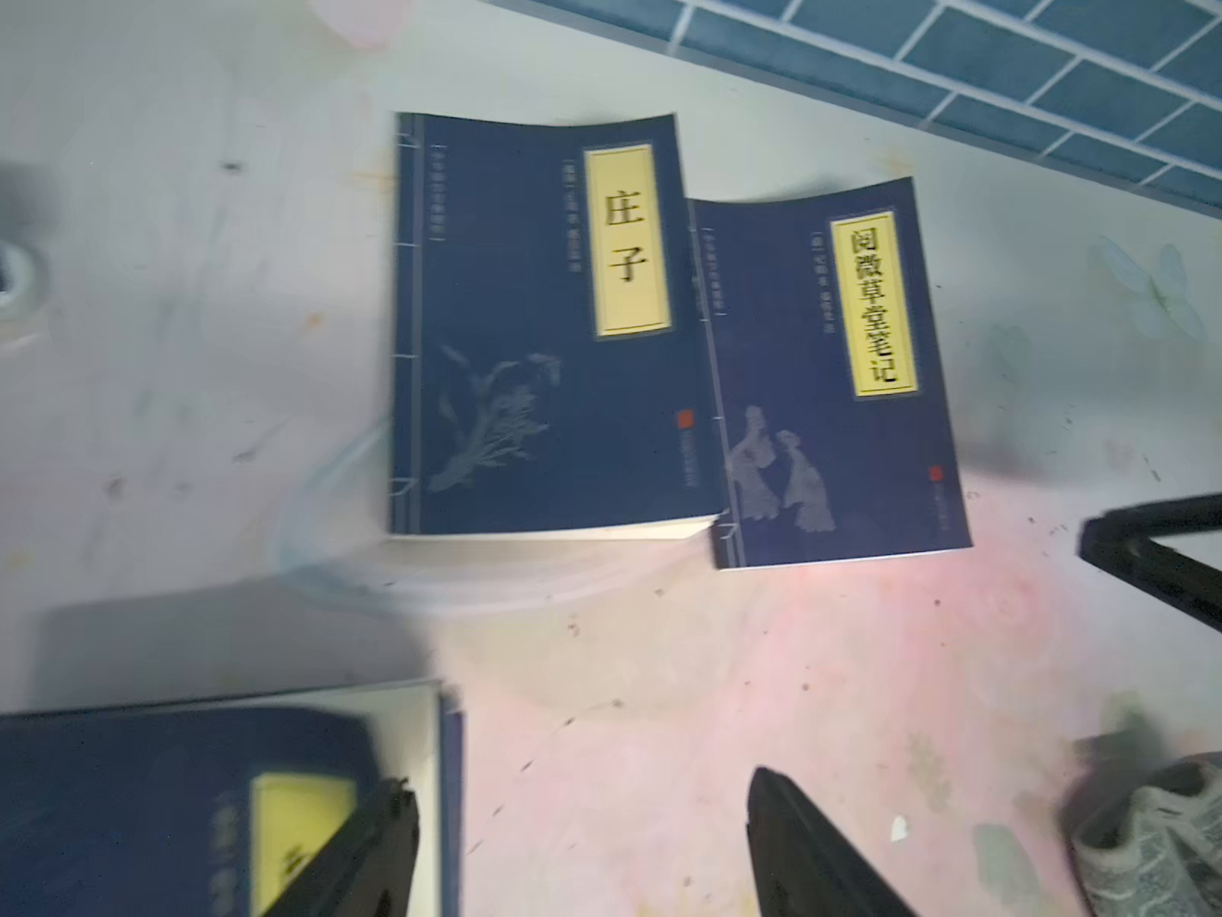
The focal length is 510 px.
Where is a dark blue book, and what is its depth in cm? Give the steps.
Position in the image: (814, 288)
Endpoints: (806, 198), (844, 559)
Size in the image = √((844 − 806)² + (559 − 198)²) = 363 px
Physical size ≈ 18.4 cm
Distance from the camera = focal length × physical size ÷ size in the image = 510 × 18.4 ÷ 363 = 25.9 cm
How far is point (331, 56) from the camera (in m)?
0.24
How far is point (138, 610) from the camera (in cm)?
17.6
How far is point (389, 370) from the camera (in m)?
0.22
